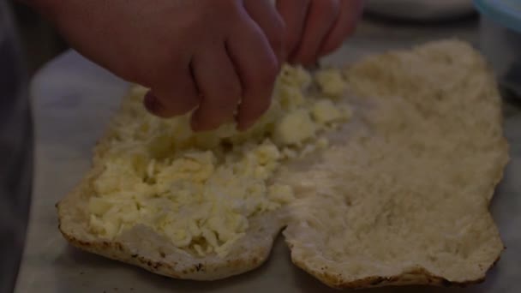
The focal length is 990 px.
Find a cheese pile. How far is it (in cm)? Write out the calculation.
Position in the image: (209, 165)
Edge pixels: (91, 214), (348, 109)
Span in pixels = √((348 - 91)² + (214 - 109)²) = 278 px
True span ≈ 17.0 cm
Distance from the camera = focal length × true span / span in pixels = 990 × 17.0 / 278 = 60.5 cm
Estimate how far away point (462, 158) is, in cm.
63.3
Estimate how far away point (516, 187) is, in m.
0.624
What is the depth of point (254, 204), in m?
0.584
